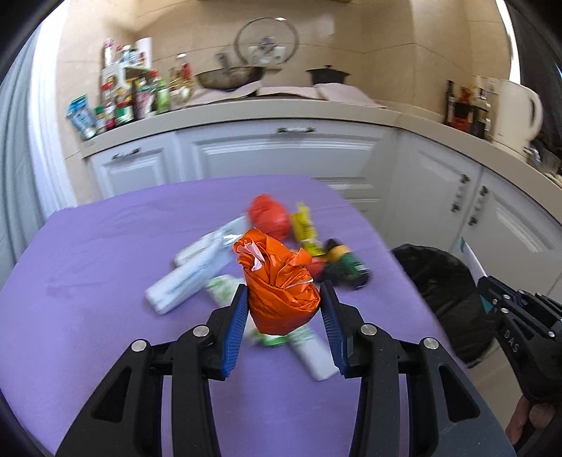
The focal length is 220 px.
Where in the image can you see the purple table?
(105, 316)

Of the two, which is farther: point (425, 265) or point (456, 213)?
point (456, 213)

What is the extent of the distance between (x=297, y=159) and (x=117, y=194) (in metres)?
0.691

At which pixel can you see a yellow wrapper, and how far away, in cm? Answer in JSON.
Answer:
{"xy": [305, 229], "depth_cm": 26.6}

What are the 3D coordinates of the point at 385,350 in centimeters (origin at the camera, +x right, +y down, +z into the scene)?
(3.5, 4.0, 6.1)

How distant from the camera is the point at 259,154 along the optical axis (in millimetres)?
672

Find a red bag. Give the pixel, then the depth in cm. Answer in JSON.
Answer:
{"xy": [268, 216], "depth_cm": 26.1}

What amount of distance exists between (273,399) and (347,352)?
10.2cm

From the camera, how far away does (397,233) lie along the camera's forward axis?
800 mm

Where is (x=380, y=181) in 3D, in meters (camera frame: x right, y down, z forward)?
(0.392, -0.221, 0.799)

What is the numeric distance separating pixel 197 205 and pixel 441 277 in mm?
512

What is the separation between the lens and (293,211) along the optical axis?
1.111 feet

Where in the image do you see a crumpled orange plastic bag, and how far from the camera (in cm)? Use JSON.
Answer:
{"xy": [279, 281], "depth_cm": 10.7}

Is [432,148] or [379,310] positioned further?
[432,148]

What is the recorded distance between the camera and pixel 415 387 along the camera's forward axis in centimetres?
5.1

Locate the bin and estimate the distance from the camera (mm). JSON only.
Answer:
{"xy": [439, 281], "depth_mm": 370}

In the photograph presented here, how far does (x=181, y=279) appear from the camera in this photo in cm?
19.0

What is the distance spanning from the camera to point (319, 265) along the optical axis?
214 mm

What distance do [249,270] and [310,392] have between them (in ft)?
0.351

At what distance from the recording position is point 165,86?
0.642 m

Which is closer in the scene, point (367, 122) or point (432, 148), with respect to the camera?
point (432, 148)

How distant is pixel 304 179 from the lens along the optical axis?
456 mm
